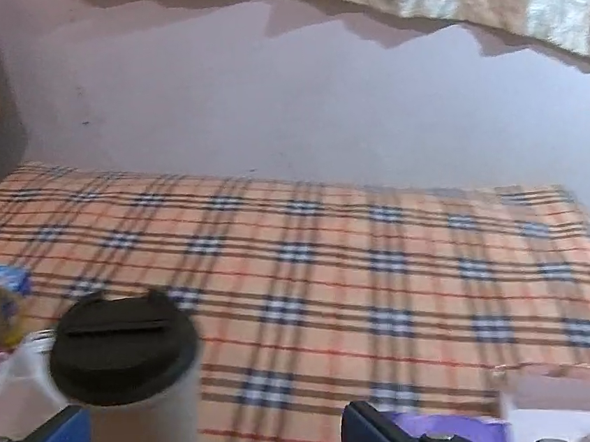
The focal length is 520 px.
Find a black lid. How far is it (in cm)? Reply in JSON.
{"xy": [117, 351], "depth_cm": 24.9}
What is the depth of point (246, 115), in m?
1.049
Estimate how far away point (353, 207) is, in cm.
60.2
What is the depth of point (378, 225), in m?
0.566
